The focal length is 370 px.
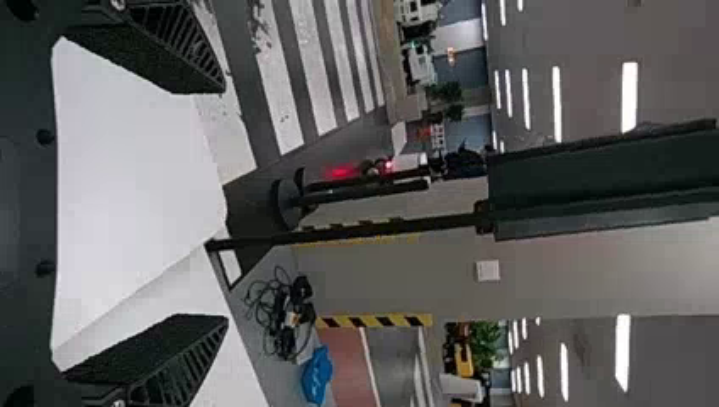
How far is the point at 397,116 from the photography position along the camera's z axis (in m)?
6.418

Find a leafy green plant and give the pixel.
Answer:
(485, 345)

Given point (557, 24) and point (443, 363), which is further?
point (443, 363)

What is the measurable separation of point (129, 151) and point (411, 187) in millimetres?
1776

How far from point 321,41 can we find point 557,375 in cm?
759.5

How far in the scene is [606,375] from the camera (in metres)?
5.035

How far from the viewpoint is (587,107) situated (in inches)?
175.11

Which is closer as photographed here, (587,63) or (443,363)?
(587,63)

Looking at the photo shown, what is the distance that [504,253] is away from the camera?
2.099m

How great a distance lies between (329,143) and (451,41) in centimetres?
1190.3

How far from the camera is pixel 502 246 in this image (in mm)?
2091

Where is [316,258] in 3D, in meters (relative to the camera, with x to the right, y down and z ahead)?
(-0.315, 0.365, 2.370)

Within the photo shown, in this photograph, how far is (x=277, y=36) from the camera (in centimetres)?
245.7

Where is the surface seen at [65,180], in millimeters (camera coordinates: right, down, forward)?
(-252, -18, 307)

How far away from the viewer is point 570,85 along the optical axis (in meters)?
5.012

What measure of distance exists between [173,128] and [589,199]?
1.268 meters

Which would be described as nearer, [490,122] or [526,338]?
[526,338]

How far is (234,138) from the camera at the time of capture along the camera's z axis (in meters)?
1.870
